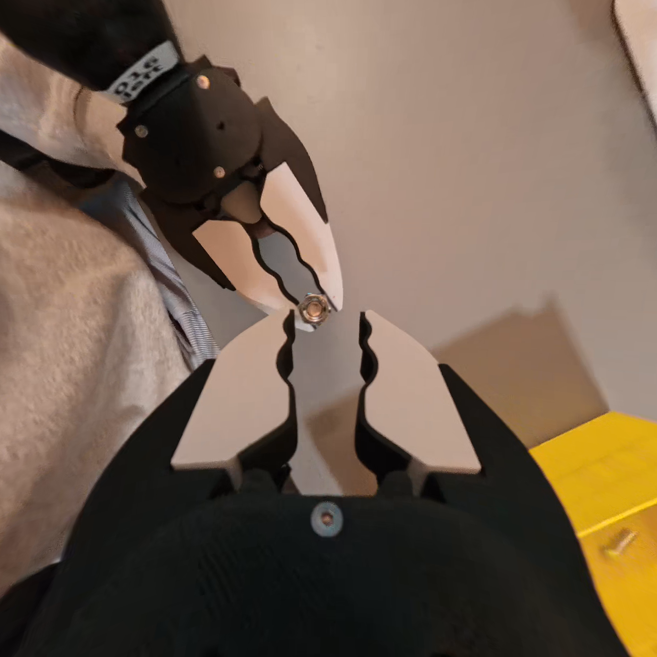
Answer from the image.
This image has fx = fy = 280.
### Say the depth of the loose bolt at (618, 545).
The camera is 11.5 in from the loose bolt at (618, 545).

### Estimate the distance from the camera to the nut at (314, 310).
6.8 in from the camera.

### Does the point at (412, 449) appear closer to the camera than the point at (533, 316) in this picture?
yes

